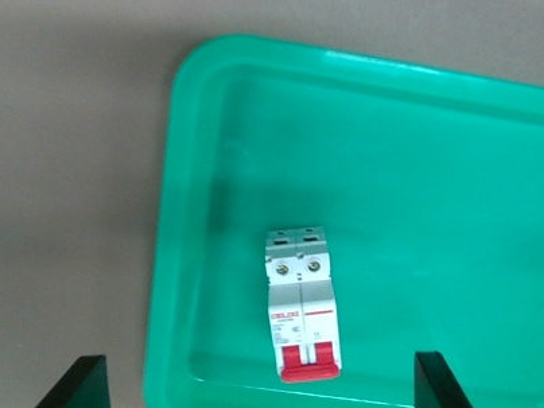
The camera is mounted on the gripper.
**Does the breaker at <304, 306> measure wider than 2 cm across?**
yes

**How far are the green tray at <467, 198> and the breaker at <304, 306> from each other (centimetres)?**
12.5 cm

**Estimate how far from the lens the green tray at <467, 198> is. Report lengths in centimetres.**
32.3 cm

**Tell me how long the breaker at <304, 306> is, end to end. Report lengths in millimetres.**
88 mm

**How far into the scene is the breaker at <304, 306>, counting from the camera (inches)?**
10.8 in

